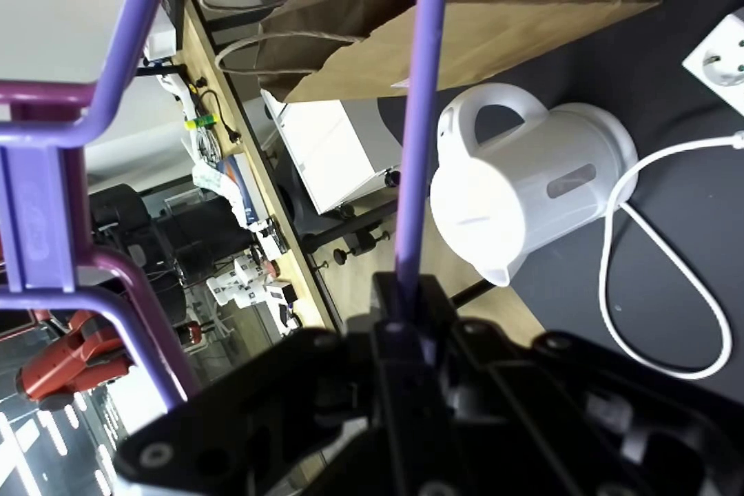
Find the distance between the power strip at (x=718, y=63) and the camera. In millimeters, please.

415 millimeters

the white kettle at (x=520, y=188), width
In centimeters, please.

20.6 centimeters

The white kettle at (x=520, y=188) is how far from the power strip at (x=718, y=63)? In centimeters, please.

17.9 centimeters

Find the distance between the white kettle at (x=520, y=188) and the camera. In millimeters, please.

463 millimeters

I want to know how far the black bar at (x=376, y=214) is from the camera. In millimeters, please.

1975 millimeters

